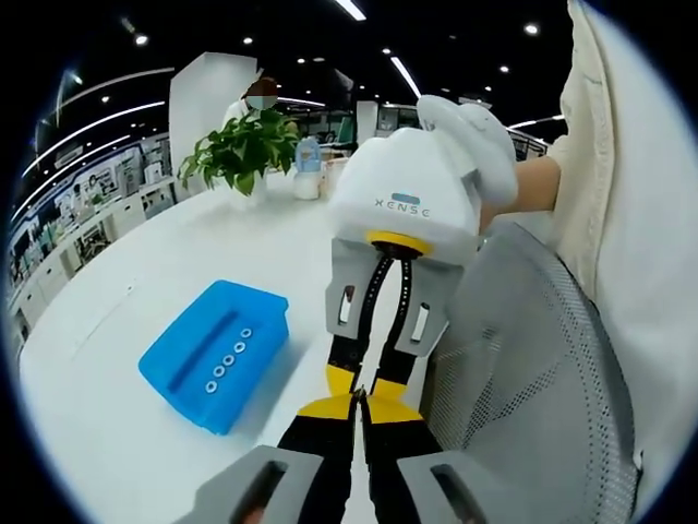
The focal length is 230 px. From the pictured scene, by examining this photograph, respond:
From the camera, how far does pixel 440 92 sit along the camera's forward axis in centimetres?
315.4

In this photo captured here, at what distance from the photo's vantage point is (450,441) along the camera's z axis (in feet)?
0.56

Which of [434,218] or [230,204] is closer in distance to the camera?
[434,218]

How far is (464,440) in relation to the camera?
0.16 metres

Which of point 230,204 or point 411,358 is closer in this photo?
point 411,358

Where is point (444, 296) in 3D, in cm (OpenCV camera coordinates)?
(5.0, 0.8, 13.4)

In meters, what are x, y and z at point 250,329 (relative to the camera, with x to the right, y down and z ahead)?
(-0.145, 0.060, 0.269)

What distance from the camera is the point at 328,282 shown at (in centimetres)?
36.5

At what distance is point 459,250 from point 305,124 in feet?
18.37

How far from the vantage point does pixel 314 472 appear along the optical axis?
0.05 m

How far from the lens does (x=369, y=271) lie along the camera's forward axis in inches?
5.57

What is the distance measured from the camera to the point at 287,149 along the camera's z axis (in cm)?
57.0

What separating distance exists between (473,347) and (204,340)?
1.088 ft

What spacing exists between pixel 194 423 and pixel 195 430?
0.194 ft

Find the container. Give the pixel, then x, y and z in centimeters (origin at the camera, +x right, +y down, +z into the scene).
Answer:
(176, 378), at (-22.1, 11.3, 18.8)

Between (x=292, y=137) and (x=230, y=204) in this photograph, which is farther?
(x=230, y=204)

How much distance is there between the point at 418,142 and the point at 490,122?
3.2 centimetres

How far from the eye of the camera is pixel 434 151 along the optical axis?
2.92 inches
